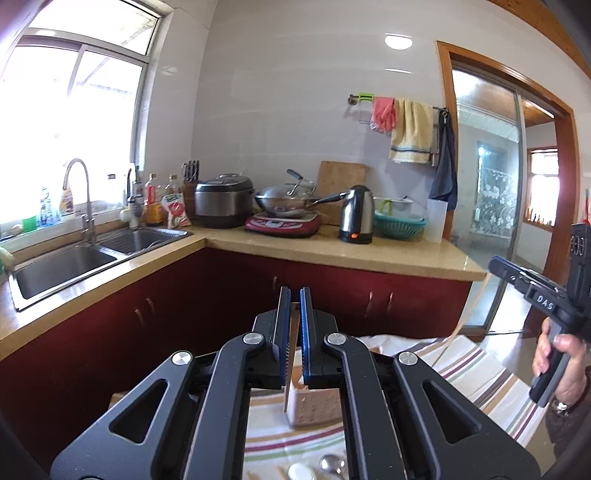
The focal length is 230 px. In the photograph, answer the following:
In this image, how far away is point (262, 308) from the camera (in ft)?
3.018

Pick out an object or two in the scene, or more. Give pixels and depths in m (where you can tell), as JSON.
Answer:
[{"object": "striped cloth", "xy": [472, 369]}, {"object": "hob", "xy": [283, 227], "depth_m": 0.943}, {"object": "beige perforated utensil holder", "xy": [314, 406], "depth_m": 0.304}, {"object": "double sink", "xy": [74, 258]}, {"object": "wooden chopstick", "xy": [291, 354]}, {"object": "metal spoon", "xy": [330, 463]}]

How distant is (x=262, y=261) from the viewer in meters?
0.864

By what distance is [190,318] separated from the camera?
82.9 cm

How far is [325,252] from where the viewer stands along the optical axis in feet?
2.625

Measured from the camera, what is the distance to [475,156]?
3.626ft

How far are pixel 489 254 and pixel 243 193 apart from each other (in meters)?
1.720

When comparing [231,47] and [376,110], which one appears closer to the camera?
[376,110]

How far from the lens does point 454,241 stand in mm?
1276

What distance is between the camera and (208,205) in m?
1.002

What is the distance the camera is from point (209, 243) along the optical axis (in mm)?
903

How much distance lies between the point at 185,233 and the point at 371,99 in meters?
1.181

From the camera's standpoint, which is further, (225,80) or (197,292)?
(225,80)

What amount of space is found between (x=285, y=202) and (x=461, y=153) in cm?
121.4

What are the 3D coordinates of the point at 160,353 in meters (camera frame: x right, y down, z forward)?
(-0.488, 0.417, 0.635)

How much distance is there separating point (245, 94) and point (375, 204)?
1.112 m

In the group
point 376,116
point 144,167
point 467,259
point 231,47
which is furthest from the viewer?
point 231,47

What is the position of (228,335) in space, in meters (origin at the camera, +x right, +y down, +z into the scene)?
(-0.334, 0.477, 1.015)
